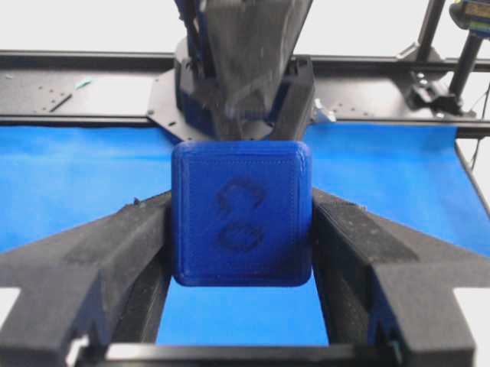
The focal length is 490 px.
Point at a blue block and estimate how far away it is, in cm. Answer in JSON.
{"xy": [241, 211], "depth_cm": 14.3}
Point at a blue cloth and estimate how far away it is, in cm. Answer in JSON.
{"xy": [69, 183], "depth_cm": 58.7}
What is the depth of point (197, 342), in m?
0.453
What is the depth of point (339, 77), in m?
0.765
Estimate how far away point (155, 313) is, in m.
0.132
